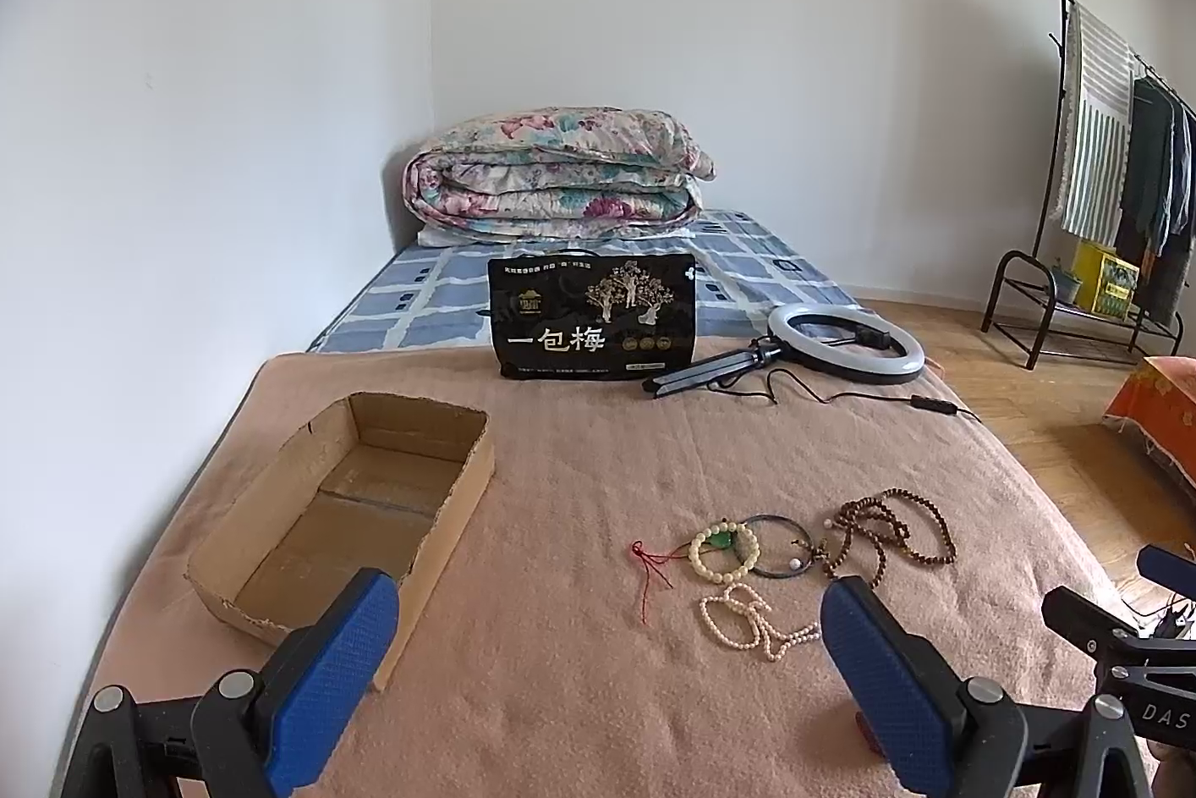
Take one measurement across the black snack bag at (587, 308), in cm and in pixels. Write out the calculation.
Physical size ≈ 15.2 cm
Endpoints: (586, 380), (589, 252)
Apparent size = √((589 − 586)² + (380 − 252)²) = 128 px
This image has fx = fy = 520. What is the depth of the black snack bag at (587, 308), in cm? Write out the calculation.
Distance = focal length × physical size / apparent size = 520 × 15.2 / 128 = 61.8 cm
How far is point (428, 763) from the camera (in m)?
0.260
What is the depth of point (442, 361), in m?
0.665
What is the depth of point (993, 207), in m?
1.620
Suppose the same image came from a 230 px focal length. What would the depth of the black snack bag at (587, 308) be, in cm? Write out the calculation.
Distance = focal length × physical size / apparent size = 230 × 15.2 / 128 = 27.3 cm
